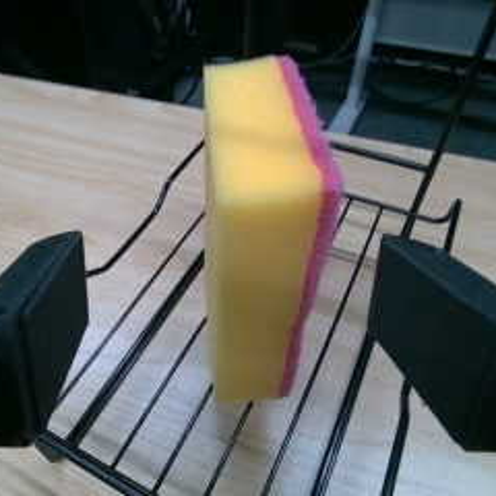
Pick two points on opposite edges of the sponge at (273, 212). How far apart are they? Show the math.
True span ≈ 12.3 cm
Opposite edges: (273, 56), (273, 397)
Span in the image = 397 - 56 = 341 px
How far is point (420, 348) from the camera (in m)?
0.087
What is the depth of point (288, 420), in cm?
20.7
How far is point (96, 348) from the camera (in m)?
0.242
